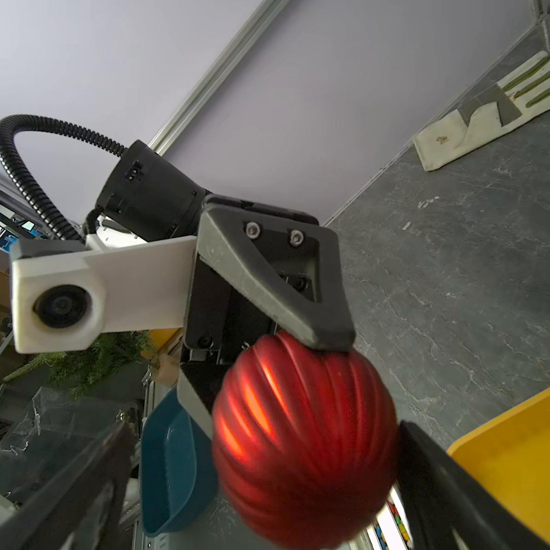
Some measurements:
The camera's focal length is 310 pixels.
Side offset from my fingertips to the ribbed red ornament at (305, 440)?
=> right 11 mm
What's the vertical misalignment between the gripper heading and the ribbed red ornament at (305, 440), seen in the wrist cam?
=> up 17 mm
